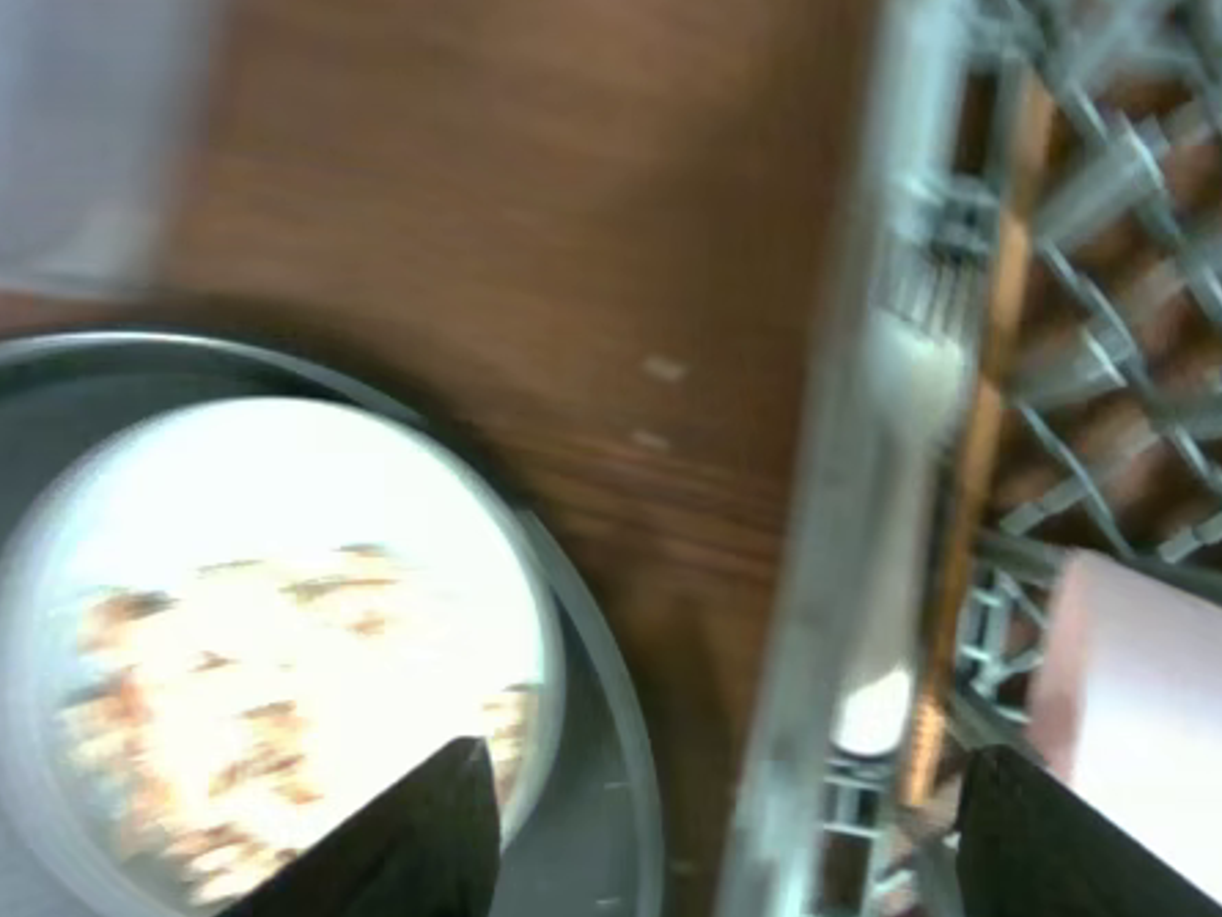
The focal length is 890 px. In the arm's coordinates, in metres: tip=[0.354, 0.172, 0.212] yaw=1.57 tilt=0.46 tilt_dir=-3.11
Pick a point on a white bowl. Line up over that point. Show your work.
White bowl: at (245, 479)
Going straight down, the gripper lands at: (740, 579)
Offset right in the image ≈ -0.174 m
Offset up in the image ≈ 0.033 m
Image right, in the arm's axes = (cos(yaw), sin(yaw)) = (cos(1.57), sin(1.57)) = (0.001, 1.000)
Image up, in the arm's axes = (-sin(yaw), cos(yaw)) = (-1.000, 0.001)
Move = offset right × image right + offset up × image up = -0.174 × (0.001, 1.000) + 0.033 × (-1.000, 0.001) = (-0.033, -0.174) m
Goal = tip + move = (0.354, 0.172) + (-0.033, -0.174) = (0.321, -0.002) m
Length of the move = √((-0.033)² + (-0.174)²) = 0.177 m
Already lined up (within 0.02 m)? 0.177 ≥ 0.02, so no
